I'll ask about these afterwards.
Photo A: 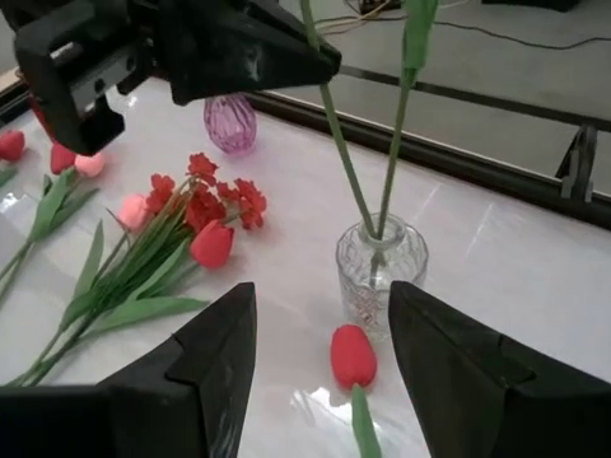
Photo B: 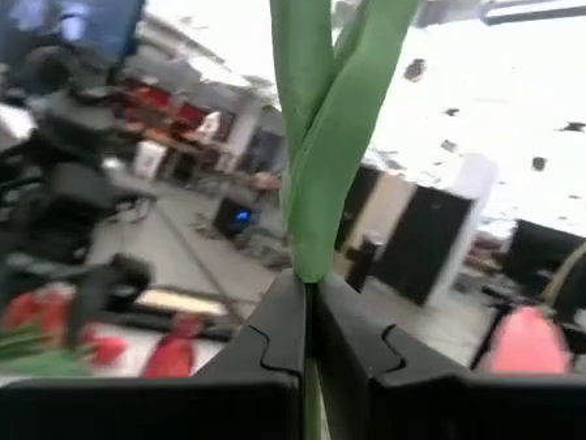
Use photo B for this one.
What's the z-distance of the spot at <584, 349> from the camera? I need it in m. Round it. ~2.73 meters
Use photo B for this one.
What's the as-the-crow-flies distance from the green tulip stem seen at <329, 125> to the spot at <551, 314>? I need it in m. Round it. ~3.05 meters
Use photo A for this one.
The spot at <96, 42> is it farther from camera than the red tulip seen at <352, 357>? nope
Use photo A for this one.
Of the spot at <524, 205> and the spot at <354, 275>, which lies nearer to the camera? the spot at <354, 275>
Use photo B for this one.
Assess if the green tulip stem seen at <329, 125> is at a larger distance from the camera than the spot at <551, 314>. nope
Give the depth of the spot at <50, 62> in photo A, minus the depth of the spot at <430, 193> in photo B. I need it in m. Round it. -5.37 meters
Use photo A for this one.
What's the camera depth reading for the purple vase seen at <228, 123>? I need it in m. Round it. ~0.47 meters
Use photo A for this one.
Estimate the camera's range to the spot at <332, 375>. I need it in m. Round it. ~0.32 meters
